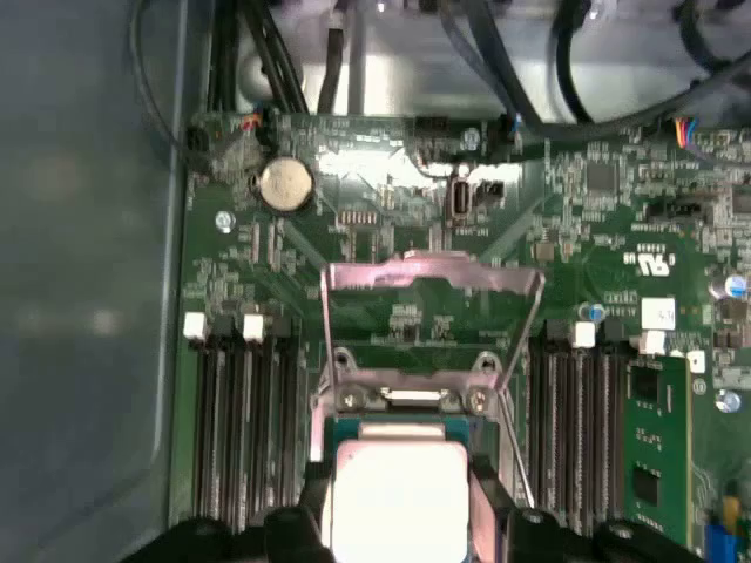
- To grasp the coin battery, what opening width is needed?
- 23 millimetres
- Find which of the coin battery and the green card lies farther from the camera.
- the coin battery
